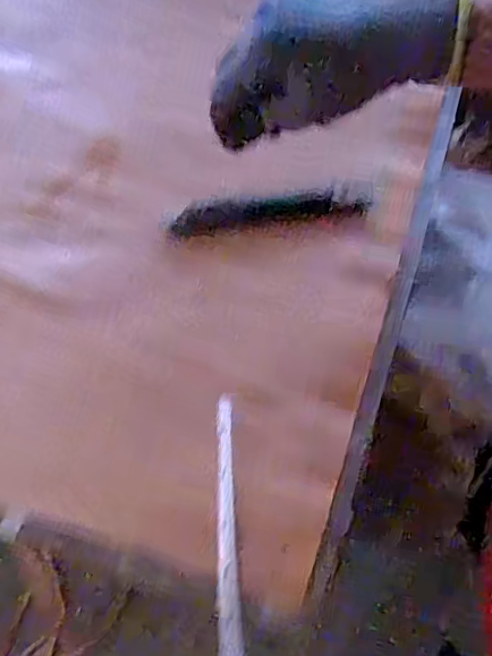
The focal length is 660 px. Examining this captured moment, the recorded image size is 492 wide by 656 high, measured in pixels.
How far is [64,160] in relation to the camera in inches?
20.78

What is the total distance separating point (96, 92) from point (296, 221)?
0.642ft

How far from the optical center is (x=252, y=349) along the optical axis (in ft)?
1.643

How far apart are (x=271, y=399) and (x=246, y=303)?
7.5cm

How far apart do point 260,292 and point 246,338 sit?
0.036m

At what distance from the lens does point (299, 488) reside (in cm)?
47.0

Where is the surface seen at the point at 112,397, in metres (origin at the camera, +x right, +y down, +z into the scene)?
(-0.100, 0.052, 0.490)

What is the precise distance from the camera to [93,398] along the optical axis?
0.489 m

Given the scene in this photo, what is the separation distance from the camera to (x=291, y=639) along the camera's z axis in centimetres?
48.7

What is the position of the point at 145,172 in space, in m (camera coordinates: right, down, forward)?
(-0.079, -0.120, 0.526)

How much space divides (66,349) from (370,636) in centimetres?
30.9

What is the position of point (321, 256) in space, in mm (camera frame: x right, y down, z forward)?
(57, -53, 514)

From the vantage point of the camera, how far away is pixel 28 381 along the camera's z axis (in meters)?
0.484

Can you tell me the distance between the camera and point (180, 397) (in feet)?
1.617

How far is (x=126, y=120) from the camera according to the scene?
535 millimetres

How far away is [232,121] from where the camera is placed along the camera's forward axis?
41.2 cm

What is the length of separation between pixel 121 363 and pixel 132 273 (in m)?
0.068

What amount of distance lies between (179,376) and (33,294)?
5.00 inches
